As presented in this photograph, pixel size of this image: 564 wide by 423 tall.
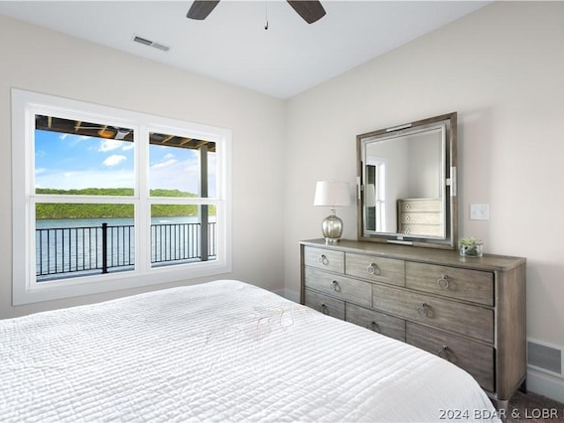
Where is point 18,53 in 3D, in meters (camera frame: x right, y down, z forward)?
(-2.08, -1.25, 2.32)

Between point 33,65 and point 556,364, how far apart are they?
4.35m

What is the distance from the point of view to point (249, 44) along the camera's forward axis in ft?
8.94

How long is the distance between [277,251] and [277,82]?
2.10 meters

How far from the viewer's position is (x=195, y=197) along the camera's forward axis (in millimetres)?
3577

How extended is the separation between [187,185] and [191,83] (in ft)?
3.71

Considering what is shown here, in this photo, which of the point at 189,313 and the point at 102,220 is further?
the point at 102,220

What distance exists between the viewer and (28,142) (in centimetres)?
243

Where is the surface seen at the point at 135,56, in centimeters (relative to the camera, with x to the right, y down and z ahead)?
(-142, -151, 288)

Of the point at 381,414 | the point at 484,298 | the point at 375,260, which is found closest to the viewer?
the point at 381,414

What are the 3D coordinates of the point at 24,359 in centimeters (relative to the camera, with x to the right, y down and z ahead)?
(-87, 50, 99)

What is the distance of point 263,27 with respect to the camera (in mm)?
2486

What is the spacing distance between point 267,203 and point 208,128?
1.18 meters

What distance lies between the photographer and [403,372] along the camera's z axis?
36.8 inches

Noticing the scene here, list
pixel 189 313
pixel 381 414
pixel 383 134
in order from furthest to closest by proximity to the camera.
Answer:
pixel 383 134, pixel 189 313, pixel 381 414

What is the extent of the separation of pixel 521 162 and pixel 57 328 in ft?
9.39

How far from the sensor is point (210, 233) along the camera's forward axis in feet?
12.5

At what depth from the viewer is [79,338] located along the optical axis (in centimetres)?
117

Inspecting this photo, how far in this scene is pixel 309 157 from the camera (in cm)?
374

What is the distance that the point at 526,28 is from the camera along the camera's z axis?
2.08 meters

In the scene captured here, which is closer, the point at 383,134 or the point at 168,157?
the point at 383,134

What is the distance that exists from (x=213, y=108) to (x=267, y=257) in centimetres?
194

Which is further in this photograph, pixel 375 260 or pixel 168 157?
pixel 168 157
